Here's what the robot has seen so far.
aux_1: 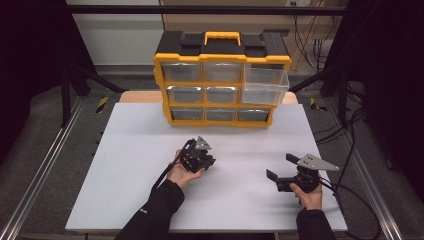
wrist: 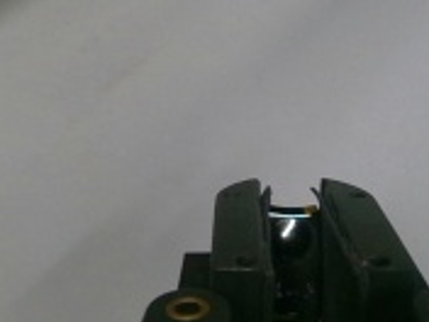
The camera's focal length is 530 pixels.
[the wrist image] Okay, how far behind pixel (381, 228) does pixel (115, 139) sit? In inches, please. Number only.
3.0
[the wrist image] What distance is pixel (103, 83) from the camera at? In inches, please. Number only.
6.6
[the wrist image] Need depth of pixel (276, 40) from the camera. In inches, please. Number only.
7.0
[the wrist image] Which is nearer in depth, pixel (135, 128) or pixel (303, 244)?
pixel (303, 244)
